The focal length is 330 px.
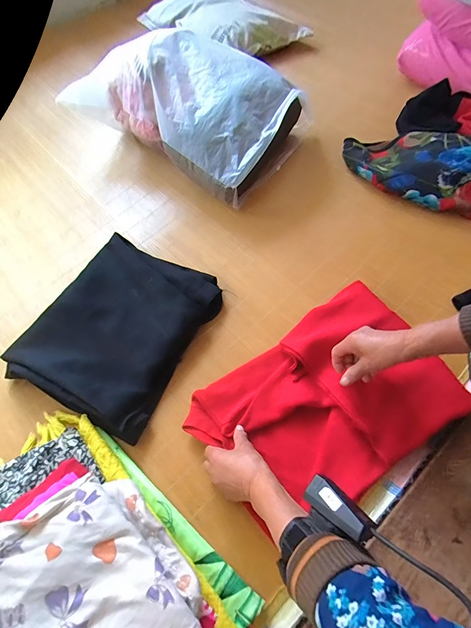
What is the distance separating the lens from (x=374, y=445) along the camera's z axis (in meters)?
0.474

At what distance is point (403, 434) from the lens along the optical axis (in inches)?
18.87

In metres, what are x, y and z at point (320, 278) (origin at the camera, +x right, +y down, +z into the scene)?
(0.171, -0.072, 0.659)

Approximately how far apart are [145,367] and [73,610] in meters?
0.313

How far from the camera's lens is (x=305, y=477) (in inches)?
19.36

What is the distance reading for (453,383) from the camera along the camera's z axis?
0.493m

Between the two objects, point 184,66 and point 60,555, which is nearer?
point 60,555

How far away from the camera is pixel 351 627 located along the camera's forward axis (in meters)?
0.243

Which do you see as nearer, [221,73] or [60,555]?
[60,555]

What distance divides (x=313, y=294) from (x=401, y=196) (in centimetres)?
30.0

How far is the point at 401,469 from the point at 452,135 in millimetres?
679

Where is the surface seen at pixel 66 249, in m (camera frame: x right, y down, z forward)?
(-0.388, -0.148, 0.751)

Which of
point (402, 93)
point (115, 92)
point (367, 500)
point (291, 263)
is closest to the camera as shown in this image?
point (367, 500)

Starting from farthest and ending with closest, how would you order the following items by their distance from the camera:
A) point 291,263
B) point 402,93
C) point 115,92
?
point 402,93 → point 115,92 → point 291,263

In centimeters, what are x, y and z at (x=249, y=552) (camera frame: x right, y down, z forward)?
(1.9, 32.8, 45.1)

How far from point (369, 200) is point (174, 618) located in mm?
776

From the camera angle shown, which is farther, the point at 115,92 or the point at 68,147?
the point at 68,147

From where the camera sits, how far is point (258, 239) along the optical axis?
720 millimetres

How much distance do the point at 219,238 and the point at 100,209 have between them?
12.54 inches

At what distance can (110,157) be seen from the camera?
2.886 feet

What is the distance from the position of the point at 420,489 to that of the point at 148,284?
1.815 ft

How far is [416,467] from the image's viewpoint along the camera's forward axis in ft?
1.556

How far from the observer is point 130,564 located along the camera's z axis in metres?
0.378
